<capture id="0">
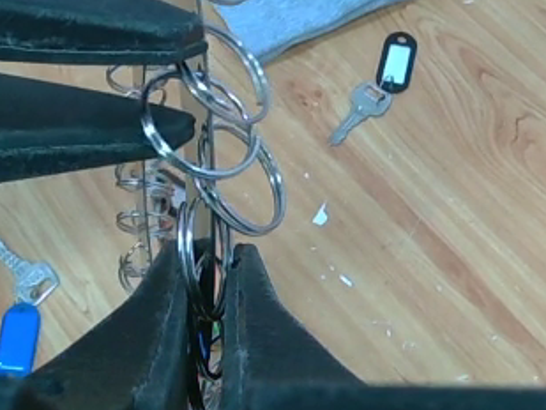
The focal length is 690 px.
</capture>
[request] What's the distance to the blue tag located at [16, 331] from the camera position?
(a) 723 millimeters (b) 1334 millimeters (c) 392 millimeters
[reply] (c) 392 millimeters
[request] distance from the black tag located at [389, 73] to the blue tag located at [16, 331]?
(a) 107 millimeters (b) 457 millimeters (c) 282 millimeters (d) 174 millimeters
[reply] (c) 282 millimeters
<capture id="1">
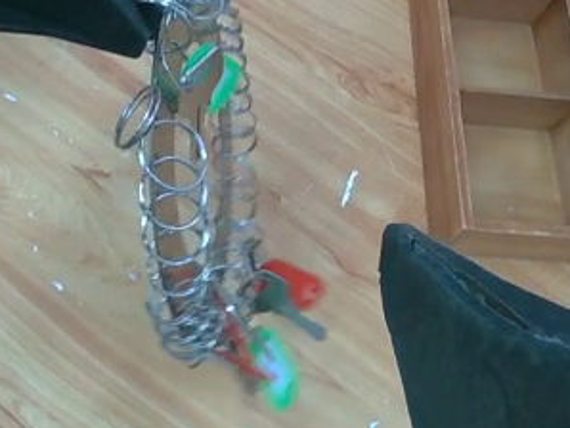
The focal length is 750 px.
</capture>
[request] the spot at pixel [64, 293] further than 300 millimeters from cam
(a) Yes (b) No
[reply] (a) Yes
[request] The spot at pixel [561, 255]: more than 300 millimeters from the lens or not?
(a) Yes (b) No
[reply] (a) Yes
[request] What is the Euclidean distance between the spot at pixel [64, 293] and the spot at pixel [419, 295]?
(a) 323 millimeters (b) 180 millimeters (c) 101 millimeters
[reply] (a) 323 millimeters
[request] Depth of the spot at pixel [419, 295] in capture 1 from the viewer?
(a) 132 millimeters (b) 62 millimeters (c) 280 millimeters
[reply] (a) 132 millimeters
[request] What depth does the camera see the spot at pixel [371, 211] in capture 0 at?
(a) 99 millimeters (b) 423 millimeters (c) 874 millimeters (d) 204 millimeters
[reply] (b) 423 millimeters
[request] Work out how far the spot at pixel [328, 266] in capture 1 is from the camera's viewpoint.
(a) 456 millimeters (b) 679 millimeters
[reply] (a) 456 millimeters
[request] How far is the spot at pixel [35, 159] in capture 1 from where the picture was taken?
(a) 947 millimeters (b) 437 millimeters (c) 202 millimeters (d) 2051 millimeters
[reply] (b) 437 millimeters
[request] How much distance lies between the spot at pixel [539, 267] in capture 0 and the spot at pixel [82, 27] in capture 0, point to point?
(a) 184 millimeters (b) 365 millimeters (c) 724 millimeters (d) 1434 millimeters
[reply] (b) 365 millimeters
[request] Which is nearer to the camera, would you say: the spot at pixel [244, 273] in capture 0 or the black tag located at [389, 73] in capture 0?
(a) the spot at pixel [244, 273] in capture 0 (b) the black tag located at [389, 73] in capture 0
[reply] (a) the spot at pixel [244, 273] in capture 0
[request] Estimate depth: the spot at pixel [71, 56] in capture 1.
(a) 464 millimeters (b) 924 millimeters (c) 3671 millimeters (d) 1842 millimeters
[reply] (a) 464 millimeters
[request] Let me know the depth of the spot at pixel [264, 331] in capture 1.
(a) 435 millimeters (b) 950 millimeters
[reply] (a) 435 millimeters
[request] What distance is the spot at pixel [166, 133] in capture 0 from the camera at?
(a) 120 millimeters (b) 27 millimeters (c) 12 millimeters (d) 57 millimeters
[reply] (a) 120 millimeters
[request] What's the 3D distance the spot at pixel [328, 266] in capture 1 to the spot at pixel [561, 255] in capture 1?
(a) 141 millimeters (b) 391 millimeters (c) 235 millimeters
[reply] (a) 141 millimeters
